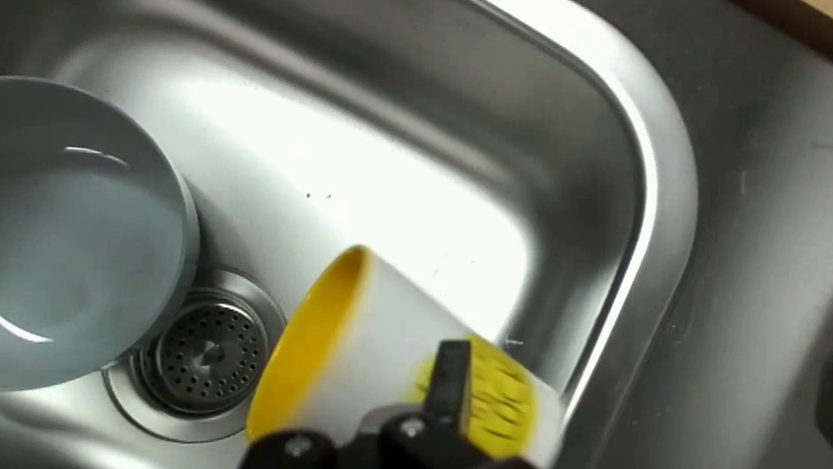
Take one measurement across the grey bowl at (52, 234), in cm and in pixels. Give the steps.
Actual size: about 17.0 cm
Edges: (68, 86), (68, 380)
Size in pixels = 380 - 86 = 294 px
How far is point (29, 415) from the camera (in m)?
0.42
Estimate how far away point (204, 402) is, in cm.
42.9
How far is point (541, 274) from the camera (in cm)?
44.0
